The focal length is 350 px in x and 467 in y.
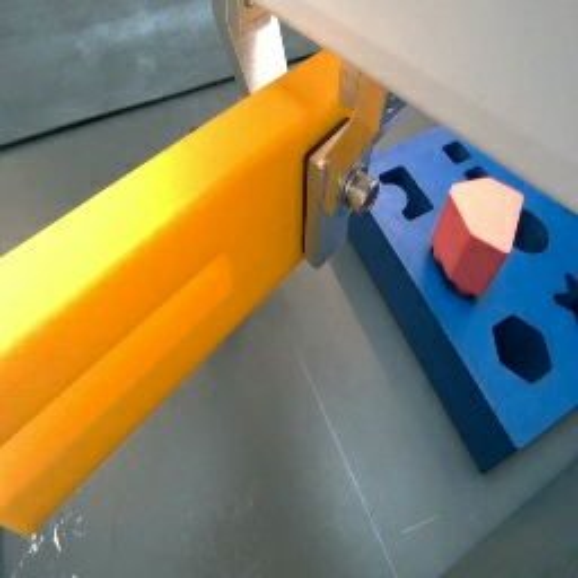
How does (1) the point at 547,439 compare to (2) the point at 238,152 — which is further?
(1) the point at 547,439

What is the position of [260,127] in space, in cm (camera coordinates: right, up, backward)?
(-0.7, 3.9, -11.4)

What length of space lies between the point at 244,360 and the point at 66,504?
0.509 ft

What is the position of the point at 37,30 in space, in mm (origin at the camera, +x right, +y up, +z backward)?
(-297, 236, -424)

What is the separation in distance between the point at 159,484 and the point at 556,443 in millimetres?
315

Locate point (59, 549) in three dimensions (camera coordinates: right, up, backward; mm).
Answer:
(-157, -138, -246)

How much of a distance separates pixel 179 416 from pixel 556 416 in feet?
0.911

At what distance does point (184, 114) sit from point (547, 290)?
42.8 centimetres

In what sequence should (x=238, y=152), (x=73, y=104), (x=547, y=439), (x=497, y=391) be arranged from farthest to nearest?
(x=73, y=104) → (x=547, y=439) → (x=497, y=391) → (x=238, y=152)

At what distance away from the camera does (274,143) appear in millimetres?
113

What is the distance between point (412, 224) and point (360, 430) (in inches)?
5.64

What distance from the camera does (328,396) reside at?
298 mm

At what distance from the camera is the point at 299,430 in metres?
0.285

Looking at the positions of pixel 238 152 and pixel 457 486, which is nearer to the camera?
pixel 238 152

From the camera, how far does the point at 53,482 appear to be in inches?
4.08

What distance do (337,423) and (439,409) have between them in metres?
0.087

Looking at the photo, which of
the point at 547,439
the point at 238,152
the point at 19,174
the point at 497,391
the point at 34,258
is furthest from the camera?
the point at 19,174

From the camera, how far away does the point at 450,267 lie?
0.275 m

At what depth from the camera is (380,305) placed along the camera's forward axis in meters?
0.338

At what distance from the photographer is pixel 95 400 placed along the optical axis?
104 millimetres

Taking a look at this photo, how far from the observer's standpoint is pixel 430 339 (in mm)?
289

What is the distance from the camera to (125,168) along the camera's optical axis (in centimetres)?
41.7

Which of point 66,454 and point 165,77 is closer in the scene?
point 66,454
